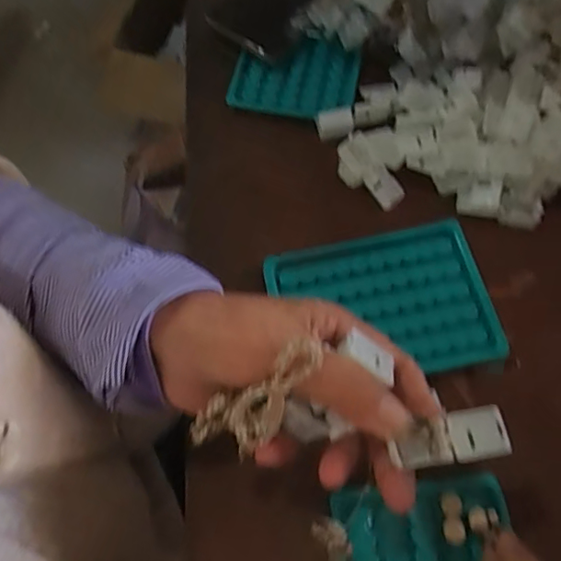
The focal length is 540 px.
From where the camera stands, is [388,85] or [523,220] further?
[388,85]

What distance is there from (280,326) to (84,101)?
1.636 meters

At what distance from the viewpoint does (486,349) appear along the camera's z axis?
1.066 ft

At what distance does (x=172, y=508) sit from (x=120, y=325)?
8.90 inches

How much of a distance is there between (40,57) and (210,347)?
1.728 m

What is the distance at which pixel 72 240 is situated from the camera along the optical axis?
0.307 meters

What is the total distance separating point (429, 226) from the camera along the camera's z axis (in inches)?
14.27

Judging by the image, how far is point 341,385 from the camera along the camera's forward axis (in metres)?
0.236

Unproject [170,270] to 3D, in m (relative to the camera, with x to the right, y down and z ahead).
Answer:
(-0.056, -0.005, 0.272)

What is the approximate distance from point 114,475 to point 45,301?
0.131m

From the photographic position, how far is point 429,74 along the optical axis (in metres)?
0.428

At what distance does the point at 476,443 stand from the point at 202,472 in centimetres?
15.4

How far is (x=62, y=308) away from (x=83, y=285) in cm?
2.0

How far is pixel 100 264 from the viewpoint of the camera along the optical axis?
0.274 meters

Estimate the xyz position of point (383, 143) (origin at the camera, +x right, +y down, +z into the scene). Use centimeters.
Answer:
(7.5, -10.0, 38.9)

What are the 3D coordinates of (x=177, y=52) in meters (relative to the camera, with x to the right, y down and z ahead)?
(-0.281, -0.618, 1.457)

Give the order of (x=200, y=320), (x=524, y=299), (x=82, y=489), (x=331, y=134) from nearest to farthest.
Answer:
(x=200, y=320), (x=82, y=489), (x=524, y=299), (x=331, y=134)

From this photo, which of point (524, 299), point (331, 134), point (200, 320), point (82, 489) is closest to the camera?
point (200, 320)

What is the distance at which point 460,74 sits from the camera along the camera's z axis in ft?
1.262

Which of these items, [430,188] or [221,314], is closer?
[221,314]

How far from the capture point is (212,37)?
17.45 inches

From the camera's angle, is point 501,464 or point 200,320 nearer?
point 200,320

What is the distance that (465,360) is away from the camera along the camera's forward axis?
1.070ft
